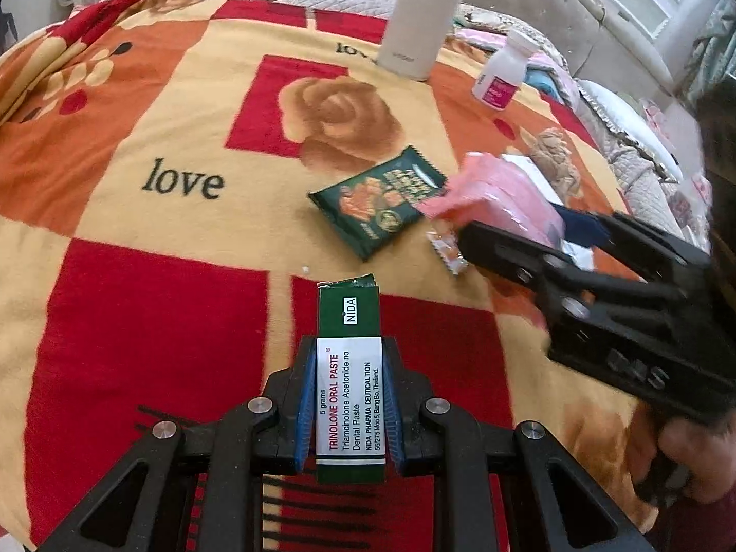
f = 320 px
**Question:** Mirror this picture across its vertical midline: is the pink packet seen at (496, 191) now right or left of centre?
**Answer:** left

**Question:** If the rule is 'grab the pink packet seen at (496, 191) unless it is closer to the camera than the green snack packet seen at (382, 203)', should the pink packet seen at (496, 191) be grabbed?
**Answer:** no

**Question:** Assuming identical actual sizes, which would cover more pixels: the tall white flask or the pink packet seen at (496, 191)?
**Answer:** the pink packet

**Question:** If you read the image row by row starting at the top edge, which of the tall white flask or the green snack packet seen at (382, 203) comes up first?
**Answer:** the tall white flask

